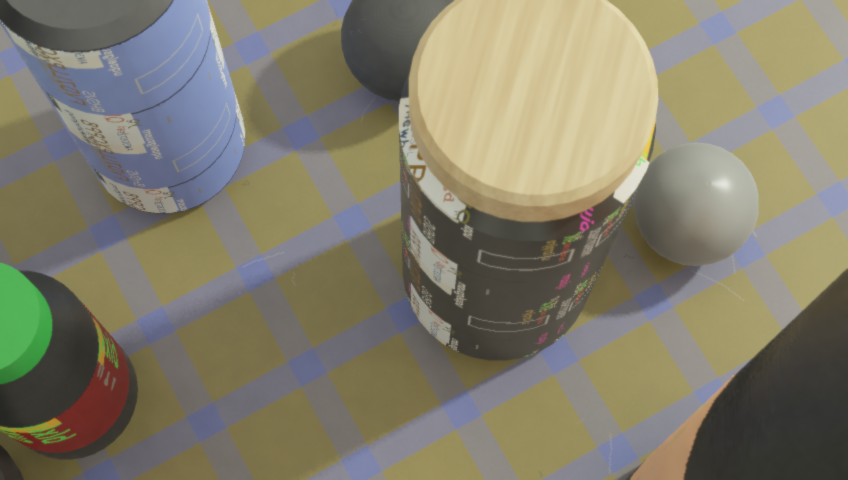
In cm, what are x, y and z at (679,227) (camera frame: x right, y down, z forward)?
(8.0, -0.4, 43.4)

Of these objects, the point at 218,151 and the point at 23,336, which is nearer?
the point at 23,336

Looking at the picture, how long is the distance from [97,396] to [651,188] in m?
0.18

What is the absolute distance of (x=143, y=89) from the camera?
37.3cm

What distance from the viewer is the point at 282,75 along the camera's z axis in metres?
0.48

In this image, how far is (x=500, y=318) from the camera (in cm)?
39.6

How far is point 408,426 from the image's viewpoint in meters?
0.45

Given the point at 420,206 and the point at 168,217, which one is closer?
the point at 420,206

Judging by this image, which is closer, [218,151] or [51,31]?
[51,31]

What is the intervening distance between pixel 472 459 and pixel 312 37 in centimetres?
15.8

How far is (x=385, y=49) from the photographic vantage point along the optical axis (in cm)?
44.6

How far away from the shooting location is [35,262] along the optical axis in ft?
1.52

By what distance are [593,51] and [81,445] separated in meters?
0.21

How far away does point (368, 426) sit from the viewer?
447 mm

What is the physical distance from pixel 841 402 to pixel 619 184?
0.12 meters

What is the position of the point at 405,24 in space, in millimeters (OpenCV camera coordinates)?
(-6, -69, 444)

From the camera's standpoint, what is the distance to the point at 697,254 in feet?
1.44
